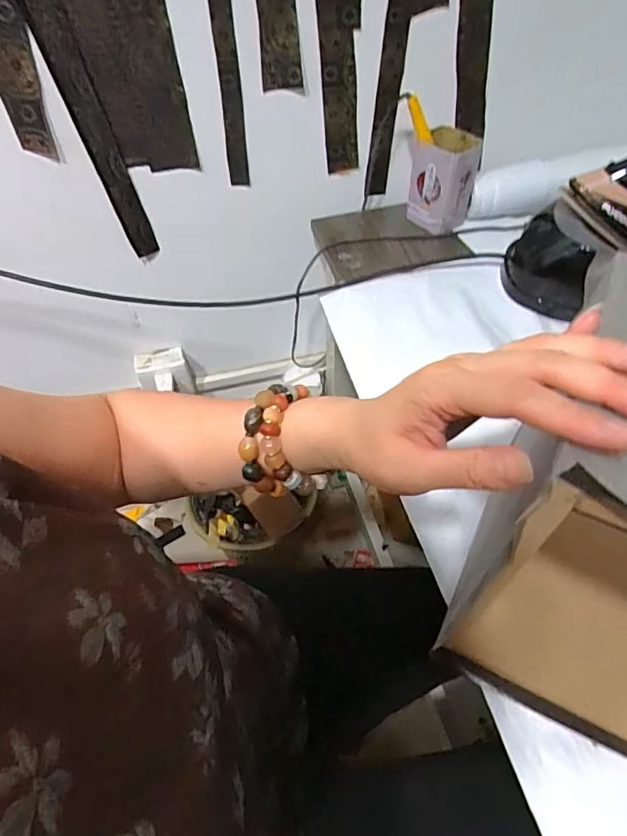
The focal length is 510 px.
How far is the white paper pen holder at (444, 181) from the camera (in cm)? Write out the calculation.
Endpoints: (444, 127), (444, 234)
Actual span ≈ 14.7 cm
Span in pixels = 234 − 127 = 107 px
Distance = focal length × actual span ÷ span in pixels = 510 × 14.7 ÷ 107 = 70.1 cm
